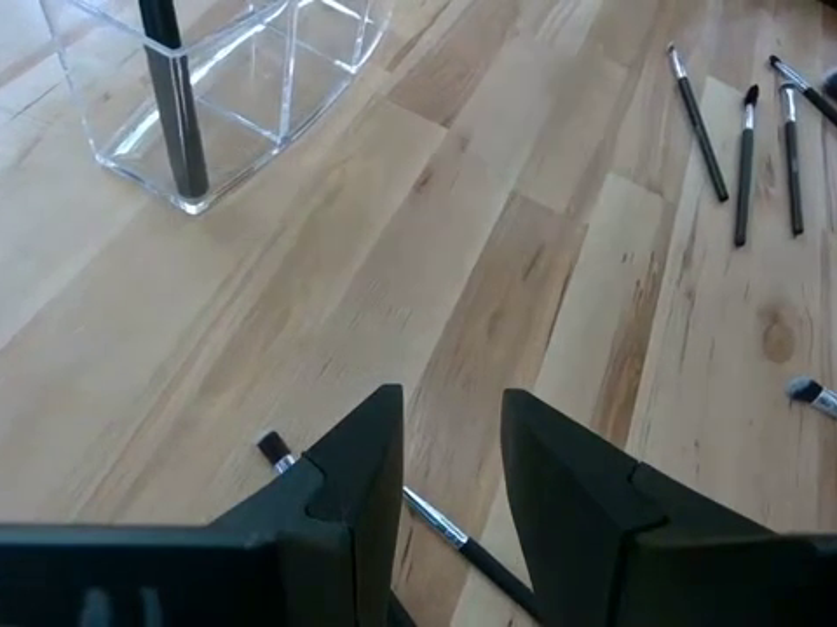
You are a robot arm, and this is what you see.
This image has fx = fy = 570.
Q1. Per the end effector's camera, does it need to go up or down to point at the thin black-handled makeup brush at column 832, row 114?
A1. up

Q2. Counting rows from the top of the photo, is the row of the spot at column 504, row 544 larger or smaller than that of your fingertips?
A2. larger

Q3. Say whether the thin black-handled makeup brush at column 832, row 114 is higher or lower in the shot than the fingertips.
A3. higher

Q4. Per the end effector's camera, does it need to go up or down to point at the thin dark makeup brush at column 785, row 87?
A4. up

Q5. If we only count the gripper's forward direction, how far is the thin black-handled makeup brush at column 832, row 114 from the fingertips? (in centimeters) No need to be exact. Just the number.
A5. 33

